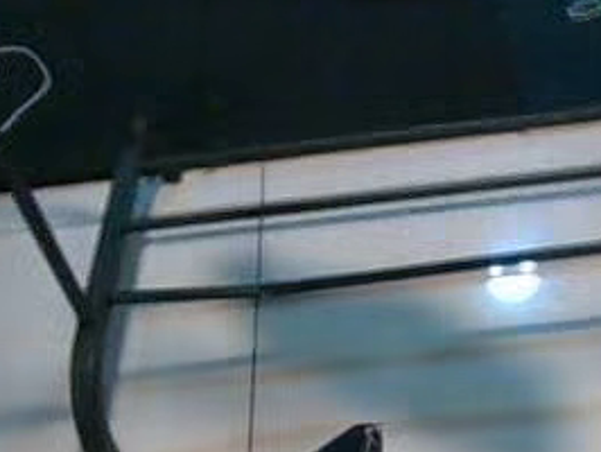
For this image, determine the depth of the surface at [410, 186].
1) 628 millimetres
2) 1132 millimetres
2
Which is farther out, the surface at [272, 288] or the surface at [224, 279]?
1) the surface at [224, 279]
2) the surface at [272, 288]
1
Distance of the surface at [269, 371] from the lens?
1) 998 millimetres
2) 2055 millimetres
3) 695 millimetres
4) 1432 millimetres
1
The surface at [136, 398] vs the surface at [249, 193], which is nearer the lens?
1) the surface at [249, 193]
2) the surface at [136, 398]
2
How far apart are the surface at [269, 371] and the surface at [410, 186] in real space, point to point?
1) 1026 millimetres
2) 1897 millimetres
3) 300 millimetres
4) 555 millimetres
3
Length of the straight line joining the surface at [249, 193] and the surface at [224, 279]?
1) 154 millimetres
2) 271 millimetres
1
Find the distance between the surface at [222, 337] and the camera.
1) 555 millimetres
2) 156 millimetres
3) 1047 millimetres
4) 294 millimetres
3
